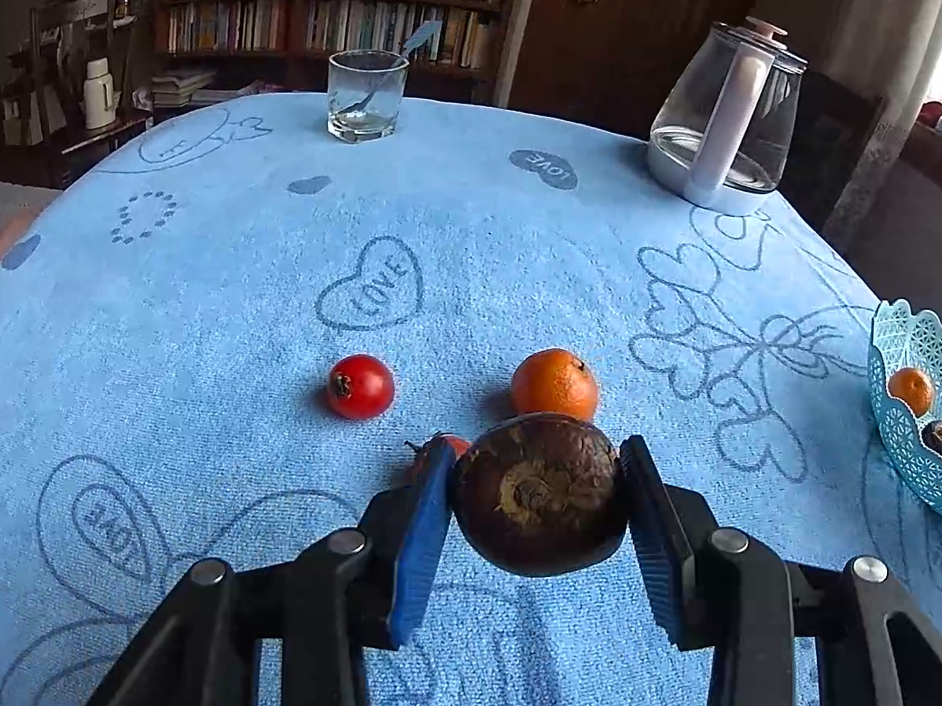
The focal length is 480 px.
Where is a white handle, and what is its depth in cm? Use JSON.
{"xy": [728, 122], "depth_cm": 36.2}
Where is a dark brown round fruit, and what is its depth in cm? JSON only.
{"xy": [539, 491], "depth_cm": 9.7}
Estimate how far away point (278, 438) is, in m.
0.176
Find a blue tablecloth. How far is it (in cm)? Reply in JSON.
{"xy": [229, 279], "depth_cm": 23.1}
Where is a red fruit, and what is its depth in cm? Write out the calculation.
Position in the image: (360, 387)
Opposite edges: (360, 354), (360, 420)
Apparent span = 420 − 354 = 66 px
Real span ≈ 2.7 cm
Depth = focal length × real span ÷ apparent span = 480 × 2.7 ÷ 66 = 19.6 cm
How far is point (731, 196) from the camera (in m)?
0.454
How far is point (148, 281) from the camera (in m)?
0.208
